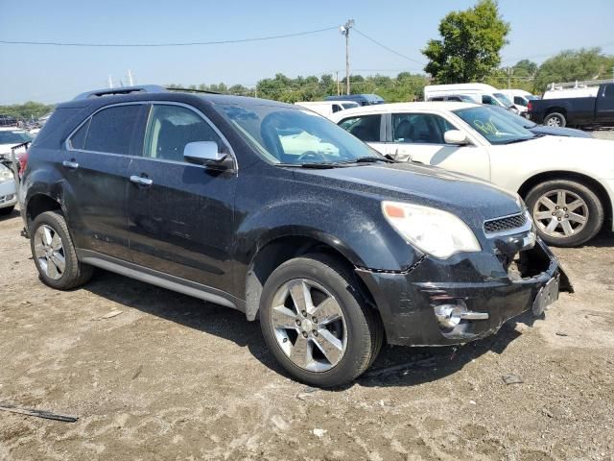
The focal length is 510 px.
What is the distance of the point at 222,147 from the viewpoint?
11.3 ft

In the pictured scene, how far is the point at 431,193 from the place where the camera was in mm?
2973

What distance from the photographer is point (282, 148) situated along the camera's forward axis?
11.7 feet

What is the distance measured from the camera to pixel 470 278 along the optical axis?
8.84 feet

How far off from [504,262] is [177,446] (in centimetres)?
199

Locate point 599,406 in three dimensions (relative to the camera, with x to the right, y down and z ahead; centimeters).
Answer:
(159, 96, 276)

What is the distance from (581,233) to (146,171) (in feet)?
15.2

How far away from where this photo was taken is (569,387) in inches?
117

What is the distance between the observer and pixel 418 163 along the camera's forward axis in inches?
170

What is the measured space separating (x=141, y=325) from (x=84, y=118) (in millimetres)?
1900

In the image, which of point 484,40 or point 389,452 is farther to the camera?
point 484,40

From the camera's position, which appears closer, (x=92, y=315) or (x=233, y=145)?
(x=233, y=145)

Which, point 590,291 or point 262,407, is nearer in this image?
point 262,407

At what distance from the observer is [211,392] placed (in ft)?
9.93

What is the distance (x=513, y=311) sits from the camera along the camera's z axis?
289 cm

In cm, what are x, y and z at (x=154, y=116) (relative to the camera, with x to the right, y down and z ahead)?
(-118, -88, 393)

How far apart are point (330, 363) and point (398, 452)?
66 cm

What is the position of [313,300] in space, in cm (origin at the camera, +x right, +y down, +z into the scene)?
(4, 41, 300)

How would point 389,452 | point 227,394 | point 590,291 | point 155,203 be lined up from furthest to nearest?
1. point 590,291
2. point 155,203
3. point 227,394
4. point 389,452

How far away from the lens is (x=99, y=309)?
14.6ft

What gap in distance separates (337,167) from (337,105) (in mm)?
21452

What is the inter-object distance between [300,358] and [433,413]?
0.81 metres

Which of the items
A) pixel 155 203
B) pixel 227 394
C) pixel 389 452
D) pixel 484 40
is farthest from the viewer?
pixel 484 40
